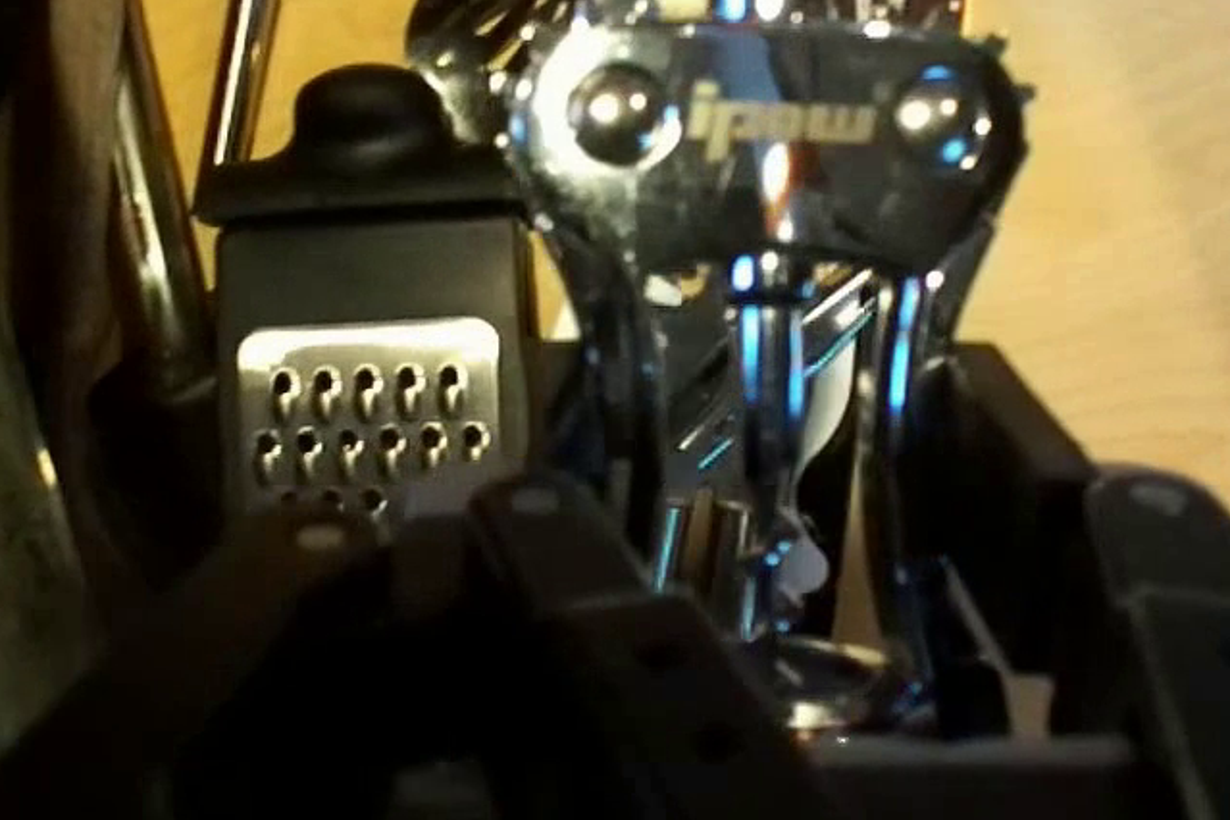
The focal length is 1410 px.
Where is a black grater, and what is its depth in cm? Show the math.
Position in the image: (374, 249)
Edges: (217, 310), (530, 281)
Span in the image = √((530 − 217)² + (310 − 281)²) = 314 px
True span ≈ 8.5 cm
Distance from the camera = focal length × true span / span in the image = 1410 × 8.5 / 314 = 38.2 cm
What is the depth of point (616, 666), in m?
0.095
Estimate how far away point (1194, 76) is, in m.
0.385
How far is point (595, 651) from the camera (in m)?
0.097
